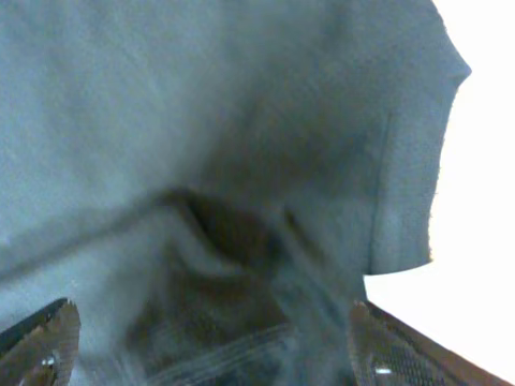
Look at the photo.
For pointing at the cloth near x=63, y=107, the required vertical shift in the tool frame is up.
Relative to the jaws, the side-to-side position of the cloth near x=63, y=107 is 62 millimeters to the left.
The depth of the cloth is 144 millimeters.
